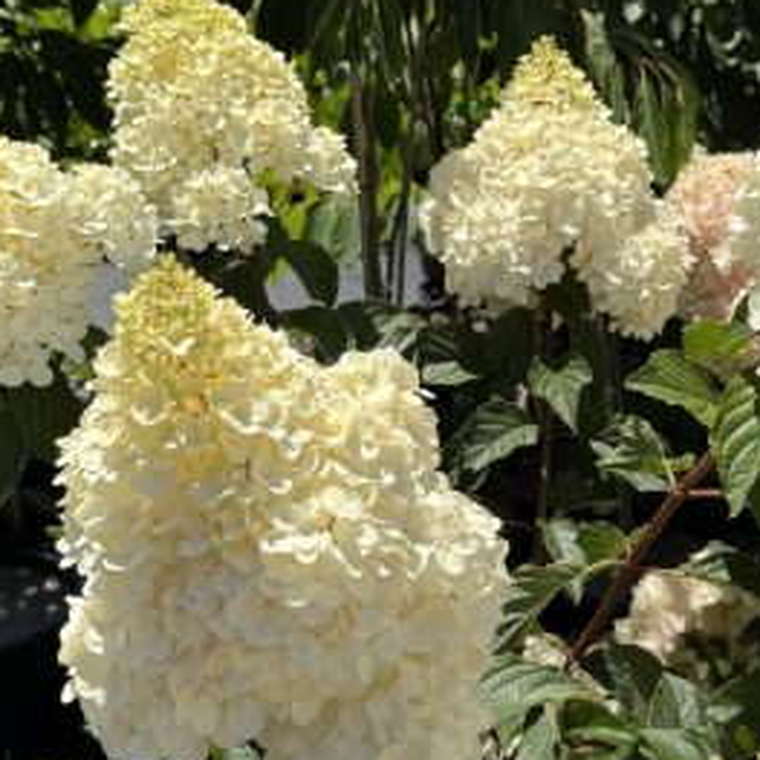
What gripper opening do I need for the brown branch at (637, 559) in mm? 9 mm
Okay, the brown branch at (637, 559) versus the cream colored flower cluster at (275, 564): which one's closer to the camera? the cream colored flower cluster
